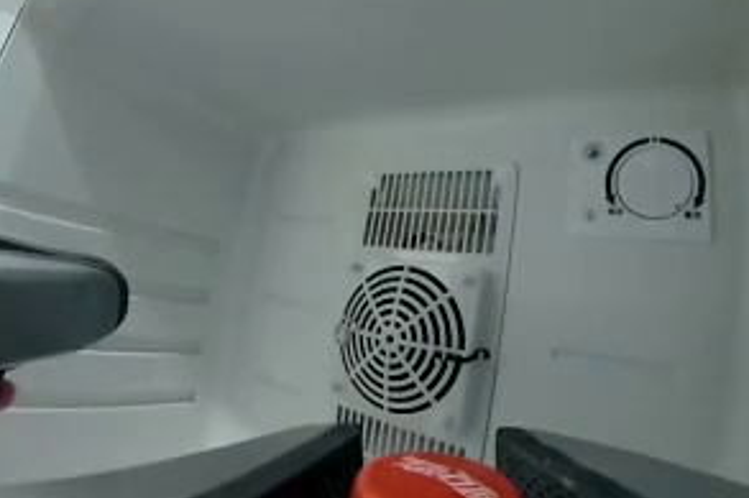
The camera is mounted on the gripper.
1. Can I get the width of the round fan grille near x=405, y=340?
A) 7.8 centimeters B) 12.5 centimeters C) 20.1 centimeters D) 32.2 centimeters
A
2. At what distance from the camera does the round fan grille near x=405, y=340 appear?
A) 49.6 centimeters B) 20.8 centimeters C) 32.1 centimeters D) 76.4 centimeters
B
